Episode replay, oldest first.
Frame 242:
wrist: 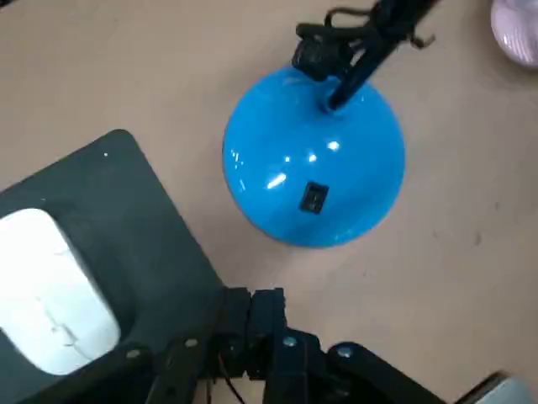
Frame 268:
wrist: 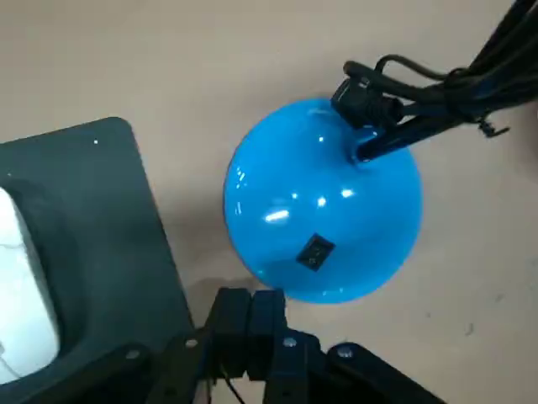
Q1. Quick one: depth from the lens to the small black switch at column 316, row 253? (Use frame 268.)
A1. Roughly 7in from the viewpoint.

